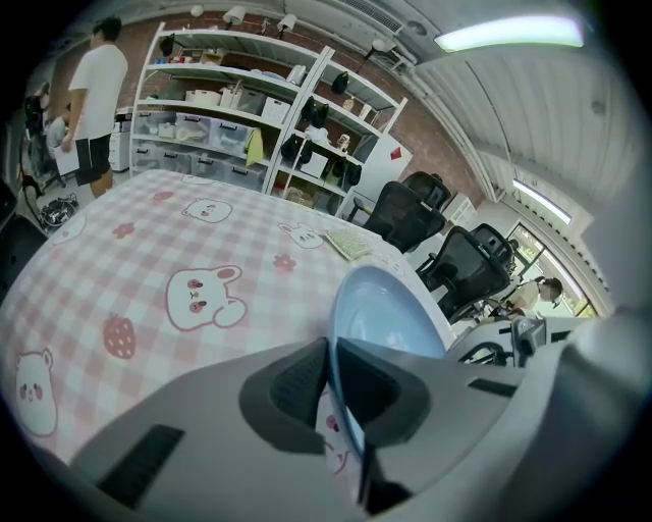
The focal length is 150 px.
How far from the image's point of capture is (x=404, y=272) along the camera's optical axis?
0.41 meters

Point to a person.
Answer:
(94, 96)

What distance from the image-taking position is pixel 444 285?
2.994ft

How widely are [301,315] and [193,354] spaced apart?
0.11 m

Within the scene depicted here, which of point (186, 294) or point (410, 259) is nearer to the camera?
point (186, 294)

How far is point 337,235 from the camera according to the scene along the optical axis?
0.34m

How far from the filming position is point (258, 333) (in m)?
0.13

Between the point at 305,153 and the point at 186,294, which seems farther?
the point at 305,153

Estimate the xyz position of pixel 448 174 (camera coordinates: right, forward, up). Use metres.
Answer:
(2.504, 2.390, 1.787)

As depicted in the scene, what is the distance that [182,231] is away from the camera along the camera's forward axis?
0.17 metres

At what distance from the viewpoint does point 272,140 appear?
1.51m

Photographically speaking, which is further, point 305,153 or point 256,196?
point 305,153

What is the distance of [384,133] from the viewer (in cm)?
138.8

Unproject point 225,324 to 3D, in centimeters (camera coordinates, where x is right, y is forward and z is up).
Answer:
(-9.3, 12.4, -5.8)

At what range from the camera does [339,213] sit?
203.4 centimetres

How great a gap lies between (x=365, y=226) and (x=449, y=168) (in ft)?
9.80

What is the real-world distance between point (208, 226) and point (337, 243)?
0.782 feet

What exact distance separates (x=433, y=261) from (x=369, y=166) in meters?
1.36
